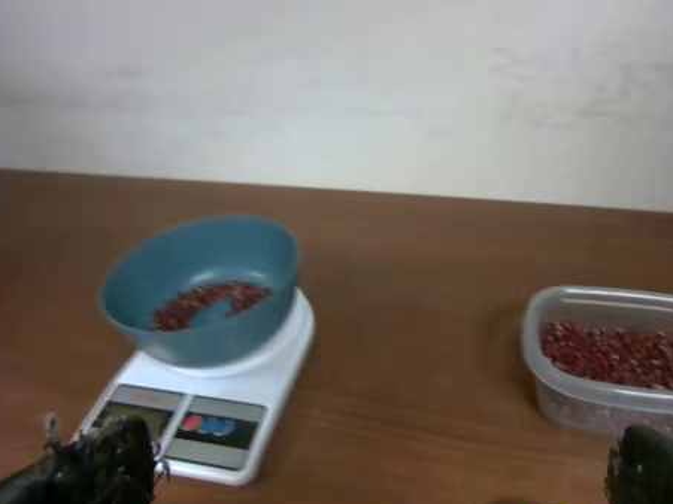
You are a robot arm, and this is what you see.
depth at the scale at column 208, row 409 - 39.8 centimeters.
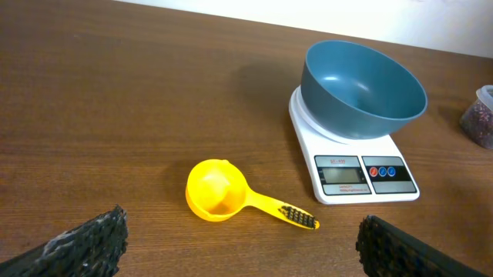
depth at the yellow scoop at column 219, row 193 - 28.3 centimeters.
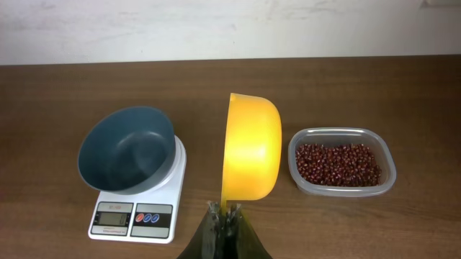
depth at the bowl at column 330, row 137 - 42.1 centimeters.
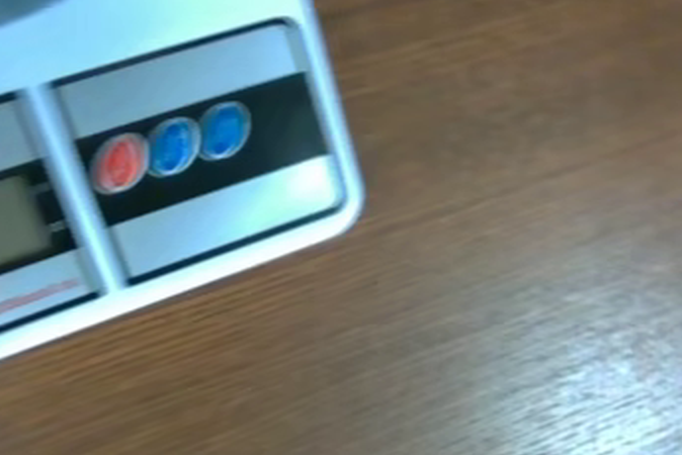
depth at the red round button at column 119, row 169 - 17.1 centimeters.
